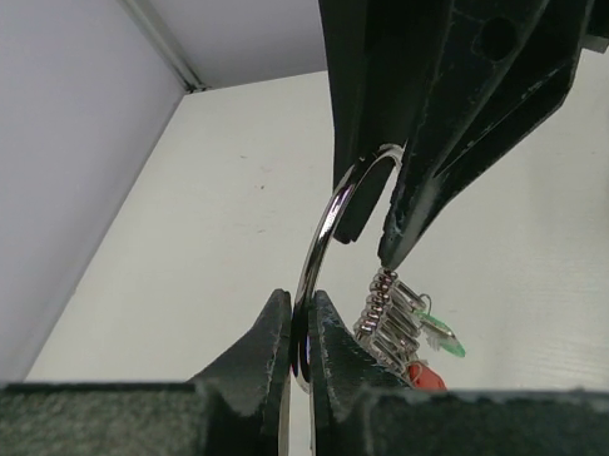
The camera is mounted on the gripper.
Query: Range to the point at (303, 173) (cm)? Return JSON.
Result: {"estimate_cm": 63.9}
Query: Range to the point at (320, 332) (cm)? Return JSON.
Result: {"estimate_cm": 10.6}
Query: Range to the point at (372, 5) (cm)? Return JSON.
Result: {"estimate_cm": 11.8}
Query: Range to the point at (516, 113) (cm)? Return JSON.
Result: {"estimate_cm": 15.2}
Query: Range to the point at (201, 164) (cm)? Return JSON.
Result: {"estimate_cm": 74.8}
